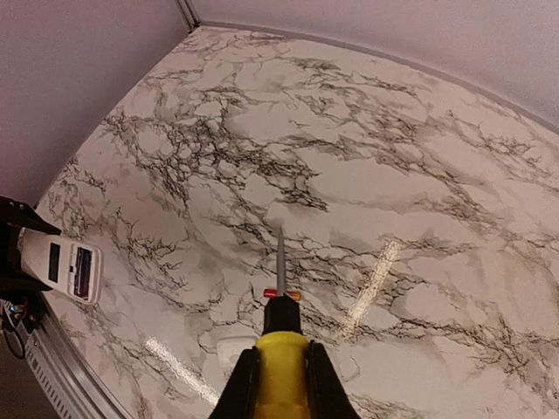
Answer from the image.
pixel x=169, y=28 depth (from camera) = 705mm
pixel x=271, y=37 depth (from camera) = 585mm
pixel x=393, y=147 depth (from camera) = 400mm
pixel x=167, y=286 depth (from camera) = 383mm
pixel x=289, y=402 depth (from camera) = 70mm
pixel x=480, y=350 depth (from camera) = 260mm
